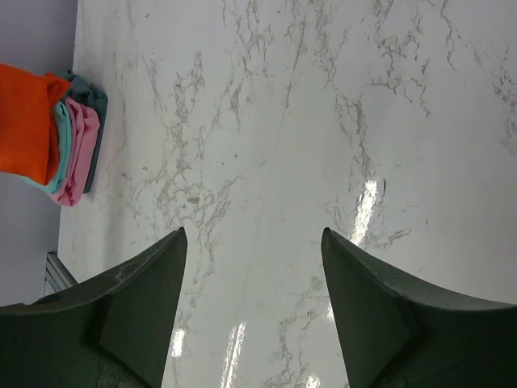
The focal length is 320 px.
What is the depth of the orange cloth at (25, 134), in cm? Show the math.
Actual span: about 16.1 cm
Opposite edges: (20, 174), (35, 75)
Span in pixels = sqrt((35 - 20)^2 + (174 - 75)^2) = 100 px
Depth = focal length * actual span / span in pixels = 320 * 16.1 / 100 = 51.5 cm
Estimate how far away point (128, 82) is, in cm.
51.1
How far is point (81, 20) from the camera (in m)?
0.629
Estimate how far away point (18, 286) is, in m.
0.790
